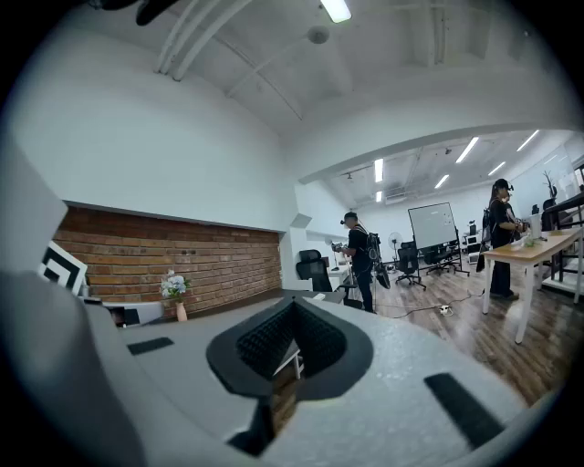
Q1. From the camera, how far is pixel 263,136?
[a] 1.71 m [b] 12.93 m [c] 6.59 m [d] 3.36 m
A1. [a]

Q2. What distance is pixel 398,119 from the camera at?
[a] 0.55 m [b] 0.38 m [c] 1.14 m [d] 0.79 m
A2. [c]

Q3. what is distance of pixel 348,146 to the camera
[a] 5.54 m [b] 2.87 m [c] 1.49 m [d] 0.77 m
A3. [c]

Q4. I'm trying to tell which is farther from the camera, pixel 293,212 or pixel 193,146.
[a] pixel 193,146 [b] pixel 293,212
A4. [b]

